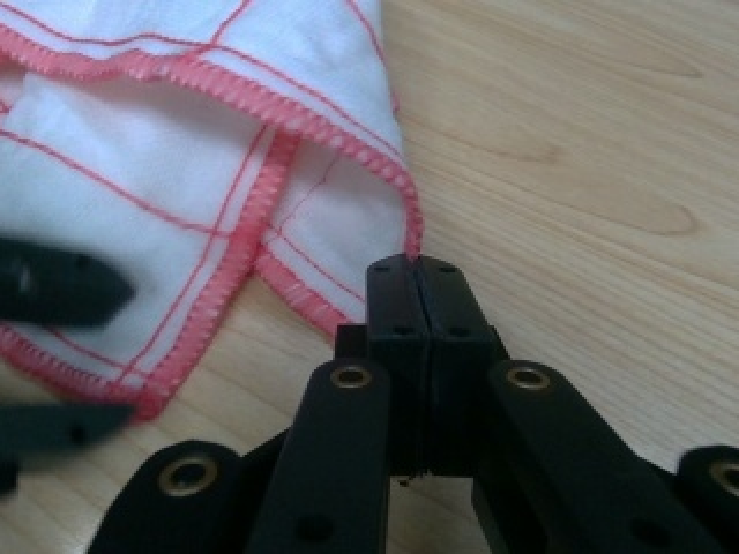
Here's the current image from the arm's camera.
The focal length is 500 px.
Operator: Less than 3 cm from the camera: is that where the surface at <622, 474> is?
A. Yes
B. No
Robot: B.
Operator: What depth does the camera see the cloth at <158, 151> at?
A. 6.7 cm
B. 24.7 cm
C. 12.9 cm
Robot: C.
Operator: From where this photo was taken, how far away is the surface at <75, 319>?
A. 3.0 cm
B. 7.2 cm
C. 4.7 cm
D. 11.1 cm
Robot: D.
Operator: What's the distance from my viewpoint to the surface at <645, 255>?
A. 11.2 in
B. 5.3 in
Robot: B.
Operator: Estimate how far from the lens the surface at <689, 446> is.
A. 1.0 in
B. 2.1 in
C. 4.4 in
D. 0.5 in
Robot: C.
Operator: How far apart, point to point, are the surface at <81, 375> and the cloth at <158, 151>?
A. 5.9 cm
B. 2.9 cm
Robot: A.
